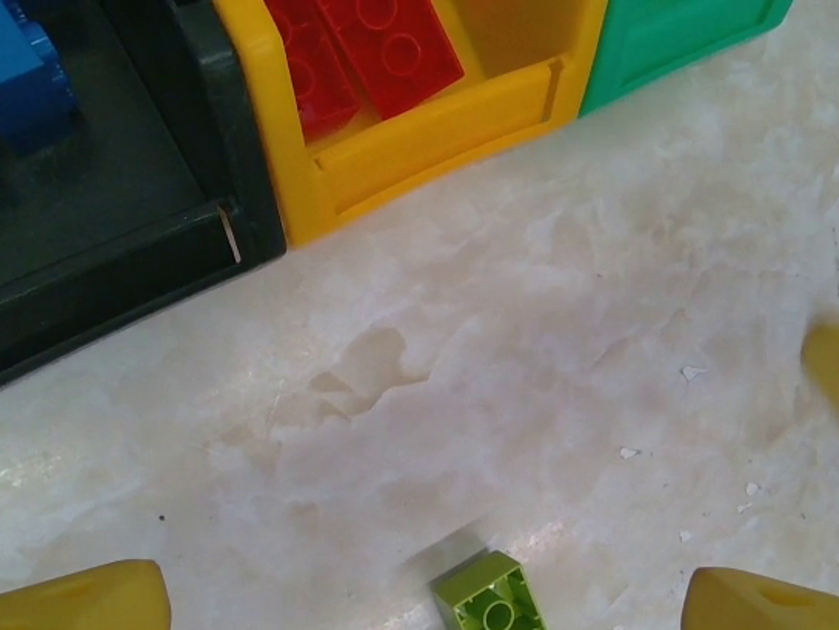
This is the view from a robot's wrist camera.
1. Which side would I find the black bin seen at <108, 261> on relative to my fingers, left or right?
Confirmed: left.
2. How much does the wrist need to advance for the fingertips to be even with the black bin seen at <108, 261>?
8.5 centimeters in the pointing direction.
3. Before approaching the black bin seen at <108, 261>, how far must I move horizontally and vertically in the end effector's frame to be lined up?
Move the gripper 8.3 centimeters left and 3.0 centimeters up.
